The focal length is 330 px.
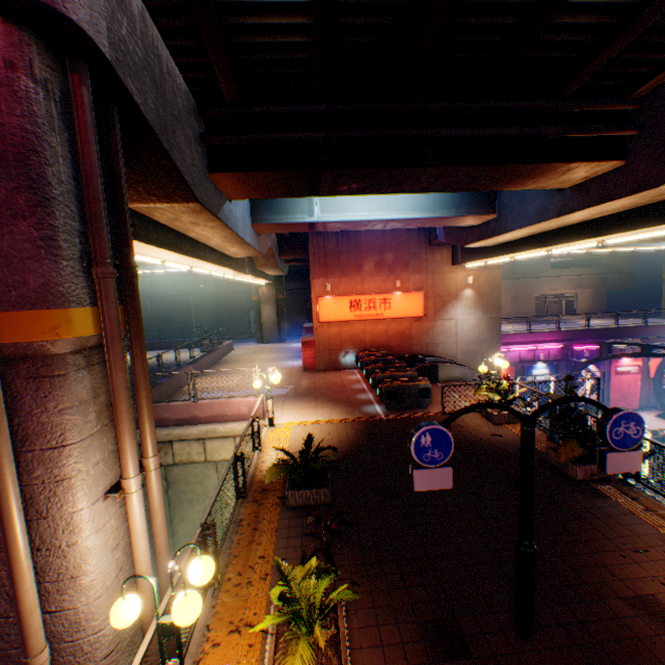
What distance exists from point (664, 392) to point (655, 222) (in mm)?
27257

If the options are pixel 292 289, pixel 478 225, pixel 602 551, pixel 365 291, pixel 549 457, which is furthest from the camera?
pixel 292 289

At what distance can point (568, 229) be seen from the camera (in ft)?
37.6

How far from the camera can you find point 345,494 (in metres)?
8.20

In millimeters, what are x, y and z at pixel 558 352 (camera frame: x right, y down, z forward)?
(18182, 1630, 26750)

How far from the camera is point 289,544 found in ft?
21.7

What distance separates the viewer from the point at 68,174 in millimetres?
3654

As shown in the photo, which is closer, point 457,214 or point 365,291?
point 457,214

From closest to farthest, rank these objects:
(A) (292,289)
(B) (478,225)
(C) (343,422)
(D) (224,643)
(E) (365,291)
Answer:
1. (D) (224,643)
2. (C) (343,422)
3. (B) (478,225)
4. (E) (365,291)
5. (A) (292,289)

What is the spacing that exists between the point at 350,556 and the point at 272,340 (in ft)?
94.7

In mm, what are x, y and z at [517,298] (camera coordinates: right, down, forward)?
(26496, -4824, 47500)

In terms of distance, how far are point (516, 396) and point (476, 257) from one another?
29.1 feet

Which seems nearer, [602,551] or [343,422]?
[602,551]

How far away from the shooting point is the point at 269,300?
33.7 metres

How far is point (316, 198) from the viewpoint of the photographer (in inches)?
500

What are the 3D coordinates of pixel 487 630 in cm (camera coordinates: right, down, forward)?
(224, 429, 479)

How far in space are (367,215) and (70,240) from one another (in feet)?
35.4

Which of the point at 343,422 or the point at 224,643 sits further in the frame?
the point at 343,422

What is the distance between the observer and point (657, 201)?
8422mm

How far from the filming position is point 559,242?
11.9m

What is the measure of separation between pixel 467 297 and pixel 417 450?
753 inches

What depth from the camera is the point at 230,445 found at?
1306 centimetres

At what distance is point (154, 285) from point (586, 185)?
4682 cm
